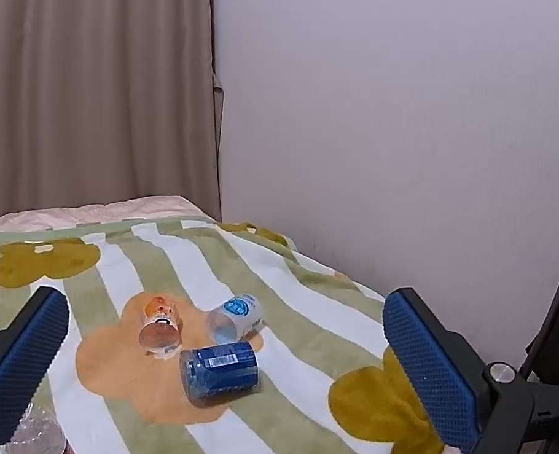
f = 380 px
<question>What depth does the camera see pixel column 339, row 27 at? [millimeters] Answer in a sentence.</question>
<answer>From the viewpoint of this photo, pixel column 339, row 27 is 744 millimeters away.</answer>
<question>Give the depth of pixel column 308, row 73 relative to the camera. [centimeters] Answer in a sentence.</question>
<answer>From the viewpoint of this photo, pixel column 308, row 73 is 84.7 centimeters away.</answer>
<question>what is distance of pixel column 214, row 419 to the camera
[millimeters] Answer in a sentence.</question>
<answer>From the lens, pixel column 214, row 419 is about 398 millimeters away.</answer>
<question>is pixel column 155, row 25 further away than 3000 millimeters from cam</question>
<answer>No</answer>
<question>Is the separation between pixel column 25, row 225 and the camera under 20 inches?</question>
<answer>No</answer>
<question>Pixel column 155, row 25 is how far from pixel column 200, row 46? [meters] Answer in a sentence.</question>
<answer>The actual distance between pixel column 200, row 46 and pixel column 155, row 25 is close to 0.165 meters.</answer>
